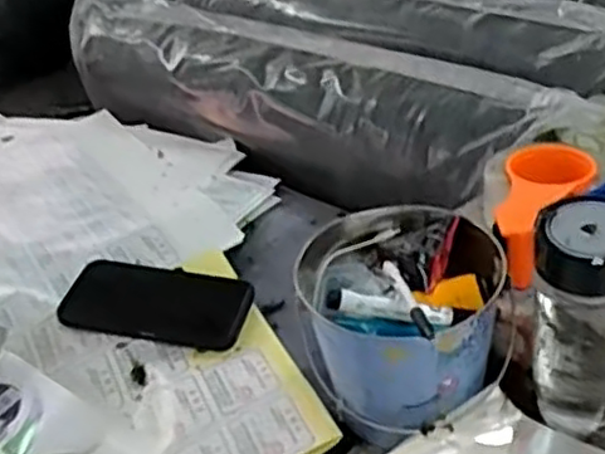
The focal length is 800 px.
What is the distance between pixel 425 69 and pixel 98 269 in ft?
1.29

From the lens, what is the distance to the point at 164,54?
43.83 inches

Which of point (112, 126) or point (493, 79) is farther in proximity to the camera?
point (112, 126)

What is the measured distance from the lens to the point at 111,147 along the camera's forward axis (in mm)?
1039

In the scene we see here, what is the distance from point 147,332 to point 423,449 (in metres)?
0.29

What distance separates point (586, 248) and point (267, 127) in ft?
1.76

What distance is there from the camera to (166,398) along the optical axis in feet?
2.33

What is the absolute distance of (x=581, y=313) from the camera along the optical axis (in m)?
0.53

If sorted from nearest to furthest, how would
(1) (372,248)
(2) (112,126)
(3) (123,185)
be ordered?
(1) (372,248), (3) (123,185), (2) (112,126)

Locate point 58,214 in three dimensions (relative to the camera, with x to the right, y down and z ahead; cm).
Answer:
(-26.2, -1.5, 90.7)

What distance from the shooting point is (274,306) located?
2.525ft

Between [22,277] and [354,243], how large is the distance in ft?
1.20

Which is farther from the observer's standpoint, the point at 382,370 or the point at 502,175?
the point at 502,175

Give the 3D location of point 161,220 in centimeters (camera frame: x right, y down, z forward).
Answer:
(-15.0, -0.8, 89.0)

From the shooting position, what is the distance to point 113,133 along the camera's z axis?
1.08m

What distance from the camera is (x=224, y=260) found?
2.706ft

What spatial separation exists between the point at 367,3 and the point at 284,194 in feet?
1.14

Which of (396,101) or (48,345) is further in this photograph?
(396,101)

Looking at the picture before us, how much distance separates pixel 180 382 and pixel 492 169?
33.7cm

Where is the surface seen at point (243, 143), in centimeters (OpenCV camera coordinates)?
(-7.3, -10.4, 101.1)

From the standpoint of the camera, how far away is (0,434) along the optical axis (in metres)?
0.67

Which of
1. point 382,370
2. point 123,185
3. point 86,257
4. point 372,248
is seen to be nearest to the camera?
point 382,370

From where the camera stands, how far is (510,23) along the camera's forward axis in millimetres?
972
